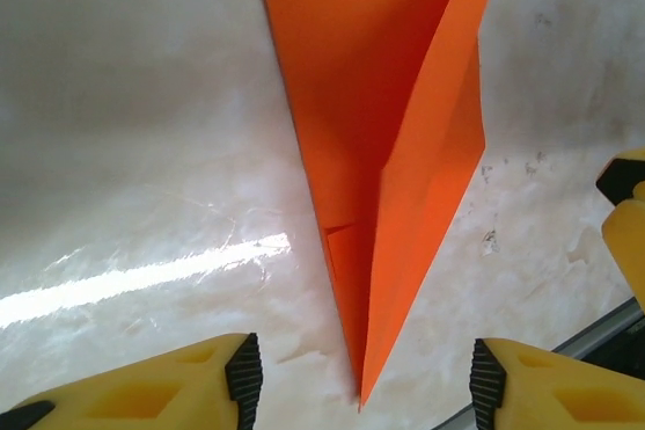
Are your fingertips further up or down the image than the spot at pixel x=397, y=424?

Up

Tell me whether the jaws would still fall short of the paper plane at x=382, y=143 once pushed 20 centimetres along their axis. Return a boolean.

False

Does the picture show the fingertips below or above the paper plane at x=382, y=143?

Below

